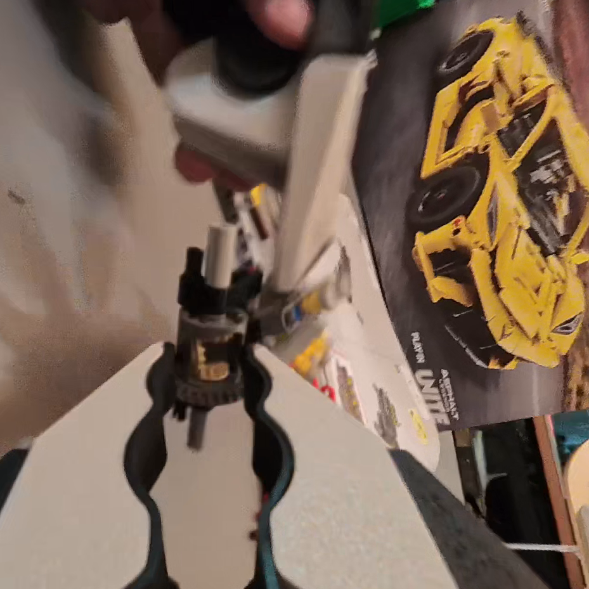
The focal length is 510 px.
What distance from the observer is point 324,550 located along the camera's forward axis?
0.070 metres

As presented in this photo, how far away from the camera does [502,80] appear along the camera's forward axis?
20.51 inches

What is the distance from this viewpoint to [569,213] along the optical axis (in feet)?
1.611

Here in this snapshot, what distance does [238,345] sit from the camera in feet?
0.464

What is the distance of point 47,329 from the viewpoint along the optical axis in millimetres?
148

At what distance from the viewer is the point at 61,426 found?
91 mm

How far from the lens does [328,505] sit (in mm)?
79

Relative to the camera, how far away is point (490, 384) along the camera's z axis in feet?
1.630

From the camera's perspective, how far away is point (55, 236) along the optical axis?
0.166 m
